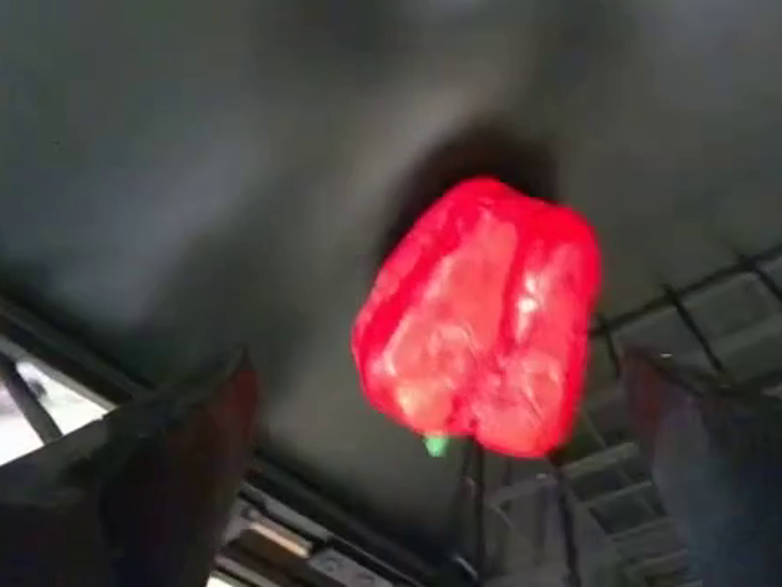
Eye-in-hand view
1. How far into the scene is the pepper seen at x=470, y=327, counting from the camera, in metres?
0.16
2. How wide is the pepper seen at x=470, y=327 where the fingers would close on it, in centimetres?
6
